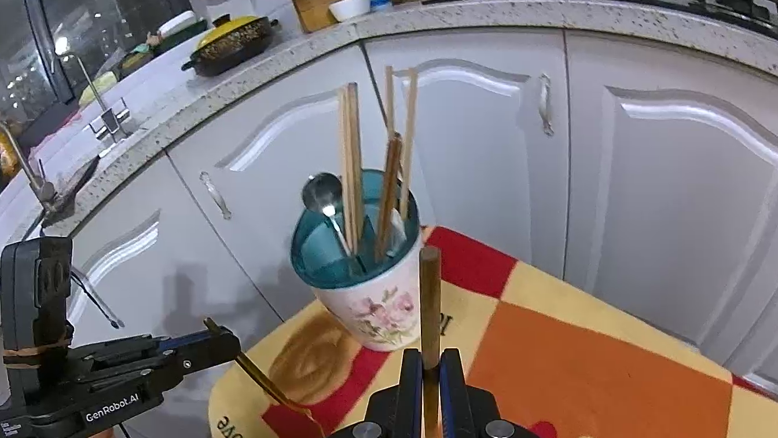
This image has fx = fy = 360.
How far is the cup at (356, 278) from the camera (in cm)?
30.2
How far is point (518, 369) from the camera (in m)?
0.309
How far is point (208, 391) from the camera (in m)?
0.680
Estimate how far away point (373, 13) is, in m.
0.713
